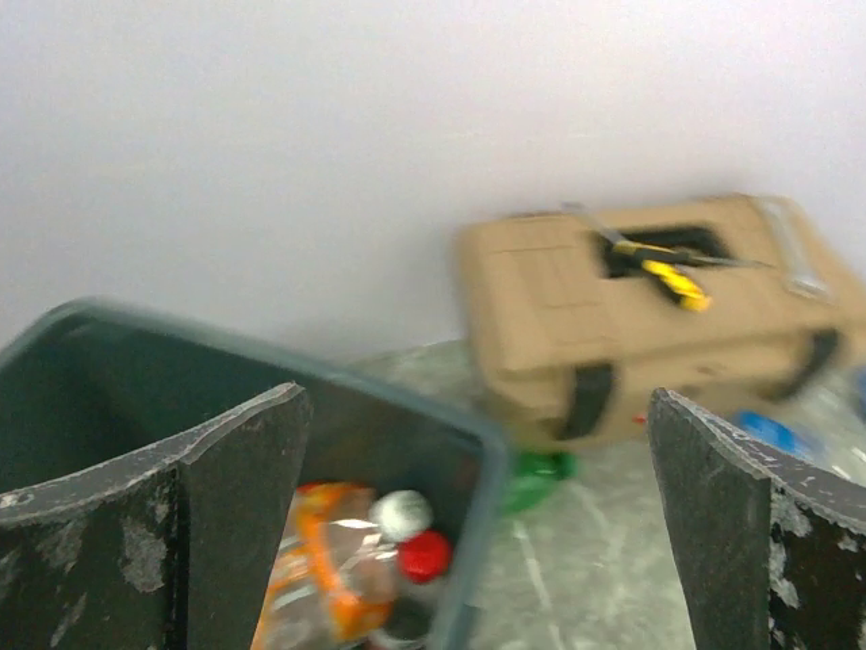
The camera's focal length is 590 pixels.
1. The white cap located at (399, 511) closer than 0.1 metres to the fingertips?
no
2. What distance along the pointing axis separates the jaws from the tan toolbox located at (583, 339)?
roughly 0.267 metres
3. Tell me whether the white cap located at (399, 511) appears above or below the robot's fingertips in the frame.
below
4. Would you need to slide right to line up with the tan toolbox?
yes
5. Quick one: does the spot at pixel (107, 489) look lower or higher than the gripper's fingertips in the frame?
lower
